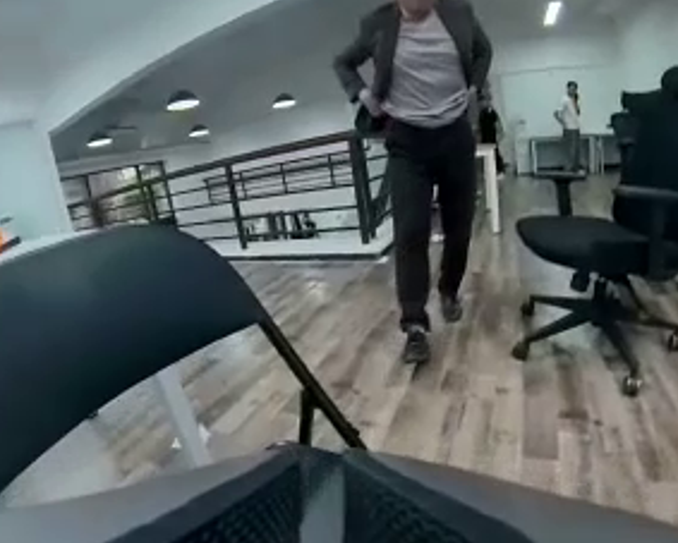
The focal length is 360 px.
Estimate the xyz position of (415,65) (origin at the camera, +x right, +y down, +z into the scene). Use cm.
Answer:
(29.7, -77.7, 125.9)

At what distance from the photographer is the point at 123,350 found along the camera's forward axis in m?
0.358

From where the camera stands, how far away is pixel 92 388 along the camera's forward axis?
1.057ft

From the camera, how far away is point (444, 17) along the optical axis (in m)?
1.193

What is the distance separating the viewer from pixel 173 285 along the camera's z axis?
42.1 centimetres

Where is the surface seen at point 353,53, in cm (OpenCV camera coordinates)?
(7.0, -92.1, 140.2)

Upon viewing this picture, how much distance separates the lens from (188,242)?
455mm

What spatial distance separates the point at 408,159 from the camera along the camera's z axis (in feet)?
4.684

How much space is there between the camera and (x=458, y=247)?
1.606m

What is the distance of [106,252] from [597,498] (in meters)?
1.108

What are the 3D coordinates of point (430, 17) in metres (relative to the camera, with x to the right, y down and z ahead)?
(0.354, -0.955, 1.196)

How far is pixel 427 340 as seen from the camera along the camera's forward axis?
55.92 inches

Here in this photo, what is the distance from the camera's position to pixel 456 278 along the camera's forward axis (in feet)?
5.511
